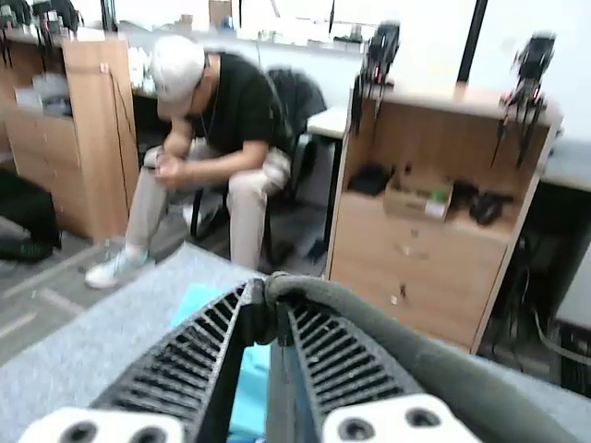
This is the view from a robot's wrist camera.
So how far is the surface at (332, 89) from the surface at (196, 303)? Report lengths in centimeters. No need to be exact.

Going straight from the surface at (332, 89) to the surface at (196, 303) covers 159 centimeters.

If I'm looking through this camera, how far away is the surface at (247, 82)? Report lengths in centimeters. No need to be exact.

Looking through the camera, the surface at (247, 82) is about 146 centimeters away.

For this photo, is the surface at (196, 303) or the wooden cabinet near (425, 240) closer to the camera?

Weighing the surface at (196, 303) against the wooden cabinet near (425, 240) for camera distance, the nearer is the surface at (196, 303).

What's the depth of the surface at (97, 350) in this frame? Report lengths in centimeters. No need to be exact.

The camera is separated from the surface at (97, 350) by 60 centimeters.

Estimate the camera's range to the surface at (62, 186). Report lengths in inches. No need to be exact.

The surface at (62, 186) is at a depth of 78 inches.

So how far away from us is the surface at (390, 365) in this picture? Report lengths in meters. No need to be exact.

The estimated depth of the surface at (390, 365) from the camera is 0.09 meters.

